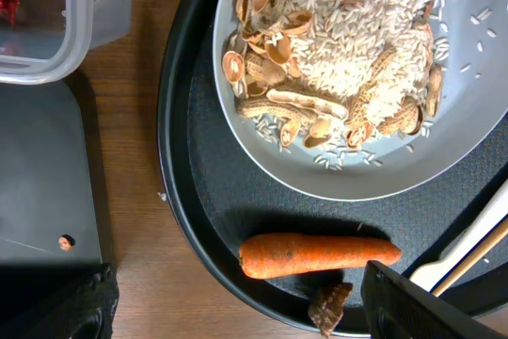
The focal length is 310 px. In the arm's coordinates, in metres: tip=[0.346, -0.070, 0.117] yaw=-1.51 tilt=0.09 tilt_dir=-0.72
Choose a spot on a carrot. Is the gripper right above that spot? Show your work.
Carrot: pixel (277, 254)
Going straight down, the gripper lands at: (230, 150)
Offset right in the picture: about 0.033 m
Offset up in the picture: about -0.069 m
Picture right, in the arm's axes = (cos(yaw), sin(yaw)) = (cos(-1.51), sin(-1.51)) = (0.061, -0.998)
Picture up, in the arm's axes = (-sin(yaw), cos(yaw)) = (0.998, 0.061)
Move = offset right * picture right + offset up * picture up = 0.033 * (0.061, -0.998) + (-0.069) * (0.998, 0.061) = (-0.067, -0.037) m
Target = tip + move = (0.346, -0.070) + (-0.067, -0.037) = (0.279, -0.107) m
Distance to move = sqrt((-0.067)^2 + (-0.037)^2) = 0.077 m
Lined up (within 0.02 m)? 0.077 >= 0.02, so no
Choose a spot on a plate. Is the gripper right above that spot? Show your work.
Plate: pixel (479, 98)
Going straight down, the gripper lands at: (230, 150)
Offset right in the picture: about 0.161 m
Offset up in the picture: about 0.037 m
Picture right, in the arm's axes = (cos(yaw), sin(yaw)) = (cos(-1.51), sin(-1.51)) = (0.061, -0.998)
Picture up, in the arm's axes = (-sin(yaw), cos(yaw)) = (0.998, 0.061)
Move = offset right * picture right + offset up * picture up = 0.161 * (0.061, -0.998) + 0.037 * (0.998, 0.061) = (0.047, -0.158) m
Target = tip + move = (0.346, -0.070) + (0.047, -0.158) = (0.393, -0.228) m
Distance to move = sqrt(0.047^2 + (-0.158)^2) = 0.165 m
Lined up (within 0.02 m)? 0.165 >= 0.02, so no
